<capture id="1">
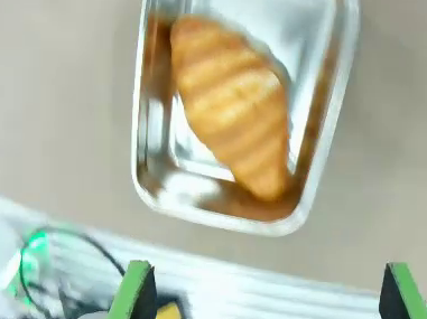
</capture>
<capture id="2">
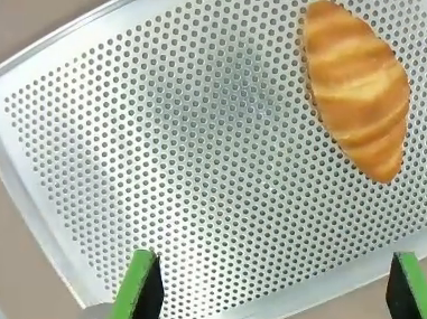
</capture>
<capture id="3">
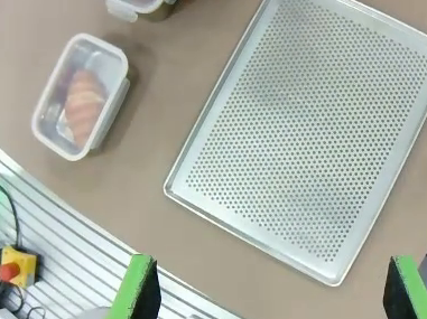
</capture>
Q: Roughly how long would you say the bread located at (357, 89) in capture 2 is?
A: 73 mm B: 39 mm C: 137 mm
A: C
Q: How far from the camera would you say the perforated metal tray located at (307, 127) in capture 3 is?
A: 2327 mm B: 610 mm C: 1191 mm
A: B
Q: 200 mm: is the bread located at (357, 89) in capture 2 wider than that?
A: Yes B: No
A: B
